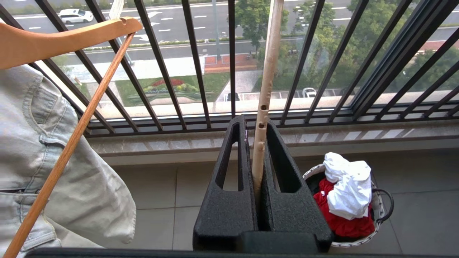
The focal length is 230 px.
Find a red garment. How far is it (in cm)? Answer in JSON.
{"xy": [357, 228], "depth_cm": 98.8}
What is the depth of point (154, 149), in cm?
127.3
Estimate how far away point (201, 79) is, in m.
0.944
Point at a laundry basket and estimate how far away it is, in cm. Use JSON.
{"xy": [381, 216], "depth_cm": 102.1}
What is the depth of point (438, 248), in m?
1.277
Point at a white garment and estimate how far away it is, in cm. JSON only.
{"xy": [349, 195], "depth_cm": 96.5}
